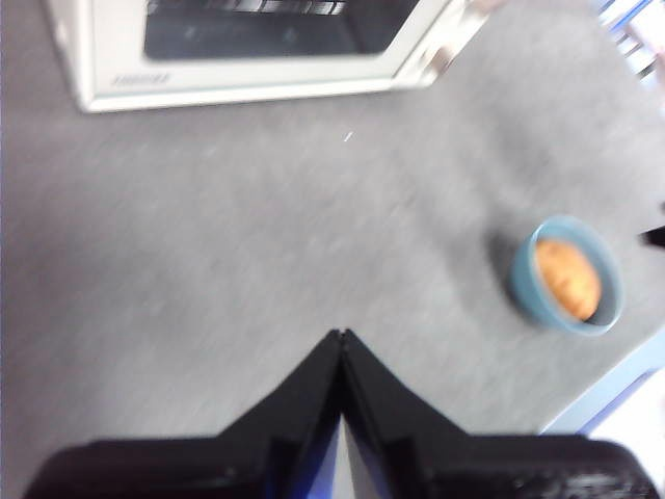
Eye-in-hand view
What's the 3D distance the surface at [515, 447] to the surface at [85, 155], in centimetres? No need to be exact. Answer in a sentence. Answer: The distance separating the surface at [515, 447] and the surface at [85, 155] is roughly 40 cm.
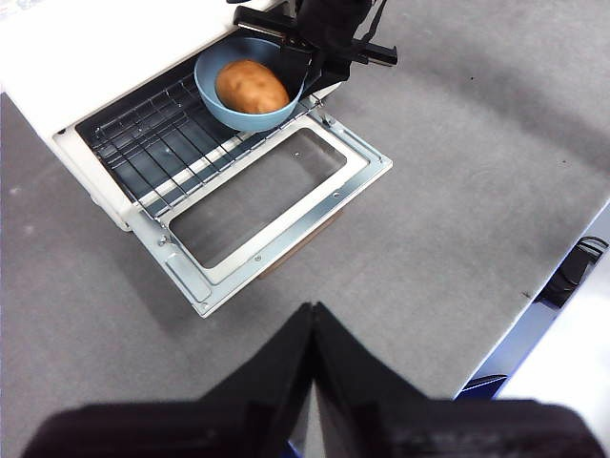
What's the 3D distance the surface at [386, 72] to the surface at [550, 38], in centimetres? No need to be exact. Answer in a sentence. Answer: The distance separating the surface at [386, 72] and the surface at [550, 38] is roughly 28 cm.
